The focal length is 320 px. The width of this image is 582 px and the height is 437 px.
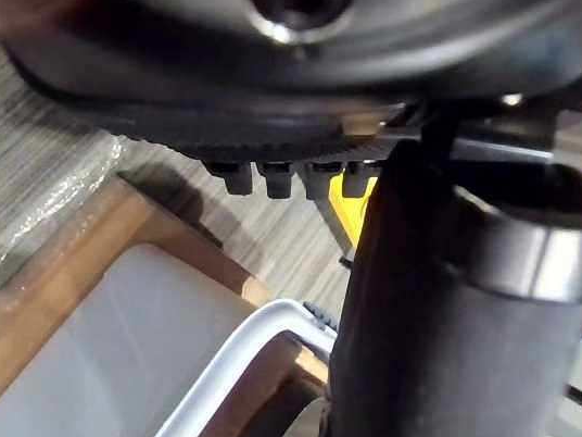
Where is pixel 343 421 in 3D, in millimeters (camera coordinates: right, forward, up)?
(12, 74, -47)

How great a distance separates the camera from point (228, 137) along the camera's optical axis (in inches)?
2.46

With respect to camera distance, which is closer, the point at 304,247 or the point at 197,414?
the point at 197,414

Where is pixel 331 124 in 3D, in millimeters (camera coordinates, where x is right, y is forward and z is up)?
(7, 55, 16)

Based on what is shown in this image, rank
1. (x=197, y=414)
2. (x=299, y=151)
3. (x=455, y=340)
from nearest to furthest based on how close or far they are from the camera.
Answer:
(x=455, y=340) < (x=299, y=151) < (x=197, y=414)

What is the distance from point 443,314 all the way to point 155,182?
0.702 meters

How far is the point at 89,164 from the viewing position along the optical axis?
1.896 ft

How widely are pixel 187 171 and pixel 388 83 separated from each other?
0.721m

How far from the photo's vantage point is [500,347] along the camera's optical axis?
0.158ft

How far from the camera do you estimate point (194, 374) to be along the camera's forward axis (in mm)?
312

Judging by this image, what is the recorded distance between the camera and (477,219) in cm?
4.5

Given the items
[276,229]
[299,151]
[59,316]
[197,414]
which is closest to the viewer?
[299,151]

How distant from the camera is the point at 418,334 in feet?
0.176

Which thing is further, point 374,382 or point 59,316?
point 59,316

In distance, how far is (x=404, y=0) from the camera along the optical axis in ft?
0.127

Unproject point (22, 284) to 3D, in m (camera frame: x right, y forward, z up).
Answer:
(-0.454, 0.558, -0.111)

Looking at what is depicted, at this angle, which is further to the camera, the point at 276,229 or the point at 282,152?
the point at 276,229

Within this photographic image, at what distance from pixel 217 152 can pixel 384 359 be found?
6.4 centimetres

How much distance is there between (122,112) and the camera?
5.5 cm

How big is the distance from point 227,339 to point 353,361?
0.253m

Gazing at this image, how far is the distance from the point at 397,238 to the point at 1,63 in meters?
0.613

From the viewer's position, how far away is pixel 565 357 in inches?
1.98

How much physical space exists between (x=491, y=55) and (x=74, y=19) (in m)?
0.054
